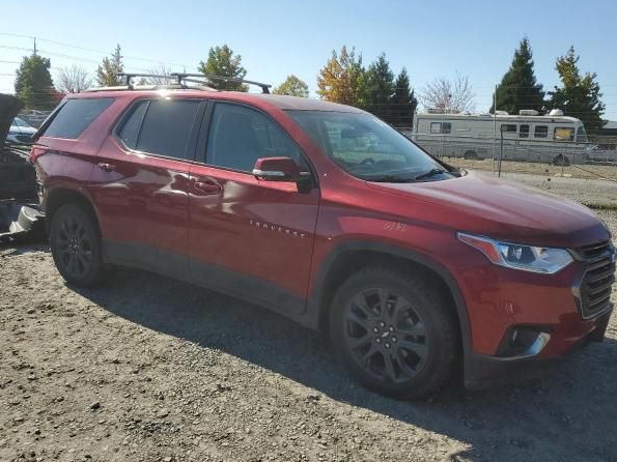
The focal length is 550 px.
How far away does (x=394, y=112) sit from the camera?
4566 cm

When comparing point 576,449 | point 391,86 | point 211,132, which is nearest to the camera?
point 576,449

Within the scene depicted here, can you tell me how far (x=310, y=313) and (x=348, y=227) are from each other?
66 centimetres

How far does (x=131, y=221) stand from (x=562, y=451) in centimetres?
346

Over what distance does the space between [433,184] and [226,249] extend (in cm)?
150

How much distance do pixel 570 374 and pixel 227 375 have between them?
229cm

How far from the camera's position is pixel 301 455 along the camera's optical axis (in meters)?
2.69

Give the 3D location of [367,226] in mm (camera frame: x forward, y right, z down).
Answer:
(3182, 345, -27)

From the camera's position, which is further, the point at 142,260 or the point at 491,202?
the point at 142,260

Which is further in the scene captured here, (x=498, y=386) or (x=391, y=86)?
(x=391, y=86)

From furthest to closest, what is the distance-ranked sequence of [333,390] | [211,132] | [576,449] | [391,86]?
1. [391,86]
2. [211,132]
3. [333,390]
4. [576,449]

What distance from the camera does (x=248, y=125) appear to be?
396cm

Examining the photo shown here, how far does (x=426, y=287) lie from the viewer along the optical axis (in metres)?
3.07

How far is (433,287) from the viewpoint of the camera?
3080 mm

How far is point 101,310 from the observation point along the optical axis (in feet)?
15.2

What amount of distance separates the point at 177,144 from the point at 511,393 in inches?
117

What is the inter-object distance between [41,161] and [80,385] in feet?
8.92

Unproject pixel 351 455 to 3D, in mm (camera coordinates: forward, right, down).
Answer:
(2709, 212, 1119)

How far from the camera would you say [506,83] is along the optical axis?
144ft

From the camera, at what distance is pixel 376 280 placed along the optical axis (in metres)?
3.21

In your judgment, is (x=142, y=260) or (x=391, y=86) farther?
(x=391, y=86)

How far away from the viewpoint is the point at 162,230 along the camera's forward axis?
4275mm

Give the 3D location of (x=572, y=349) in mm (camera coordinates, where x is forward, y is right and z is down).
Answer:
(3020, 1474, 662)
